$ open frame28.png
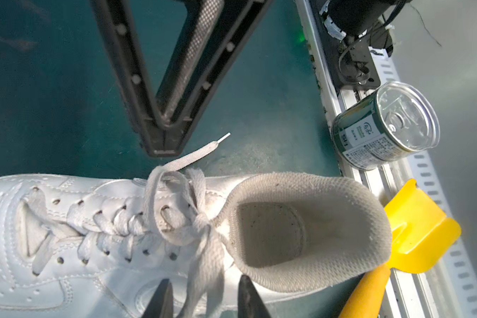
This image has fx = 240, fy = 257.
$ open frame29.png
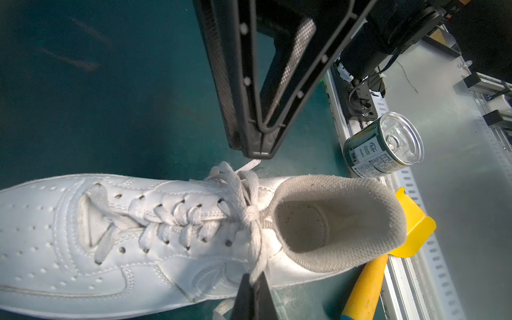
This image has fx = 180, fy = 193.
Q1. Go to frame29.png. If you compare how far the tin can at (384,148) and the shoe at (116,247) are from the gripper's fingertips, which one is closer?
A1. the shoe

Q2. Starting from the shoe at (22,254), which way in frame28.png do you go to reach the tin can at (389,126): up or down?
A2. up

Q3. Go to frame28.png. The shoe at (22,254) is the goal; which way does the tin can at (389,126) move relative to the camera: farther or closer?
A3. closer

